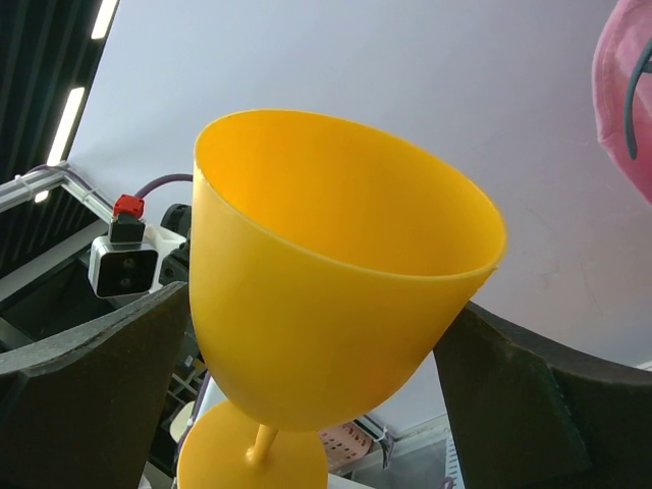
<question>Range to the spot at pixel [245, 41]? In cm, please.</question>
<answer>approx. 56.2 cm</answer>
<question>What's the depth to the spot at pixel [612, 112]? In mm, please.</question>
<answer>approx. 350 mm</answer>
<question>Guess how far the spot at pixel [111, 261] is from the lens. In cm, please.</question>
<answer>approx. 28.3 cm</answer>
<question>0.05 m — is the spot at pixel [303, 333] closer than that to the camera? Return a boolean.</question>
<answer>false</answer>
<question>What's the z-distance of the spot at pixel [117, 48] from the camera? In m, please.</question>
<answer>approx. 0.626 m</answer>
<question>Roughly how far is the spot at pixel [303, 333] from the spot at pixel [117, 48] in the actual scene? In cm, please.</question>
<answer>approx. 70.9 cm</answer>
